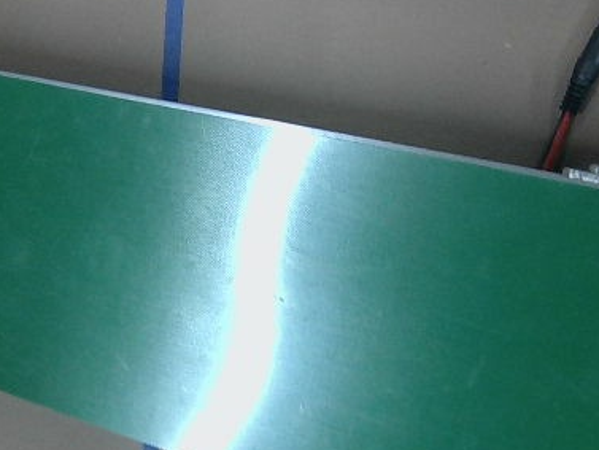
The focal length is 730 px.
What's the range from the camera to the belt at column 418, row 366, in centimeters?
27.8 cm
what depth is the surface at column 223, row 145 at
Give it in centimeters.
30.1 cm
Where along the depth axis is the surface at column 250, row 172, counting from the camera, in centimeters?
29.8 cm
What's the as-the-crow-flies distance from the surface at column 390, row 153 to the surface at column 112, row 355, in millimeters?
155 mm
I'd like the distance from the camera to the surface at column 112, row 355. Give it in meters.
0.331 m
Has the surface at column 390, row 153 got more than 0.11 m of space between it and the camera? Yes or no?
yes
